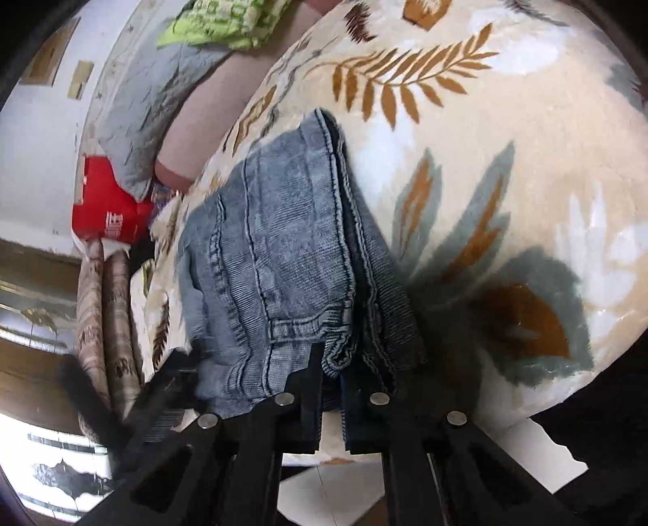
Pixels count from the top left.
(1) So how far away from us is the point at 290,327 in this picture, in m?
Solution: Somewhere near 0.136 meters.
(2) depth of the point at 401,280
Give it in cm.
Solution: 11.5 centimeters or so.
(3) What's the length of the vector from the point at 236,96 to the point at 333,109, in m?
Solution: They're about 0.506 meters apart.
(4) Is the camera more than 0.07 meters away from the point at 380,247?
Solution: Yes.
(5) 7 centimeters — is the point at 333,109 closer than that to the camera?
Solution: No.
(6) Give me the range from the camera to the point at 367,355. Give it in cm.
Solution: It's roughly 10.5 centimeters from the lens.
